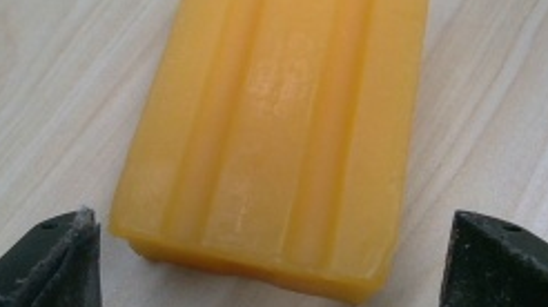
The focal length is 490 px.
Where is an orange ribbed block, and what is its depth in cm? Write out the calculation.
Location: (259, 192)
Edge pixels: (159, 74), (412, 126)
Size in the image = sqrt((412 - 159)^2 + (126 - 74)^2) = 258 px
Real size: about 7.0 cm
Depth = focal length * real size / size in the image = 490 * 7.0 / 258 = 13.3 cm
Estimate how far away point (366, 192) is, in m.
0.12
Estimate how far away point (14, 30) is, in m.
0.19
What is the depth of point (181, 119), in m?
0.13
